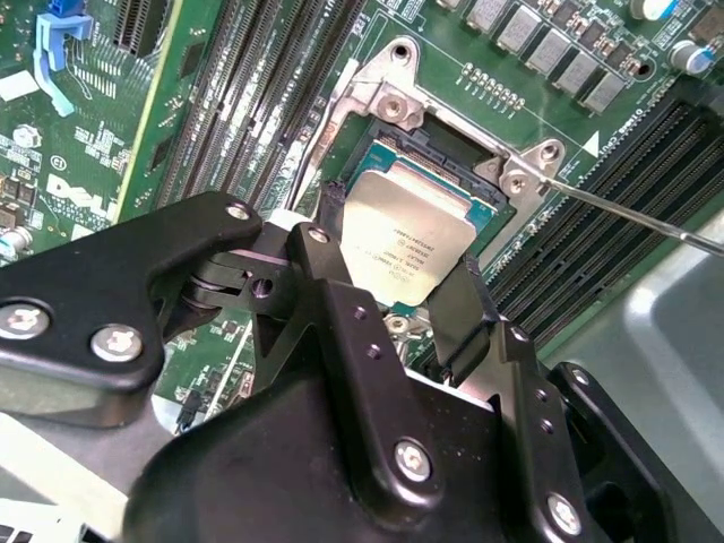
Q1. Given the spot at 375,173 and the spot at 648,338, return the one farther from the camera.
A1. the spot at 648,338

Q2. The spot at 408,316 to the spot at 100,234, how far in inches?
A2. 4.5 inches

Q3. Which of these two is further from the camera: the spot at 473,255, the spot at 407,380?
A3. the spot at 473,255

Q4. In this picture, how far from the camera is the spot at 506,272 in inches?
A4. 6.5 inches

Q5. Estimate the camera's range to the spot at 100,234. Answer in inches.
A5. 3.1 inches

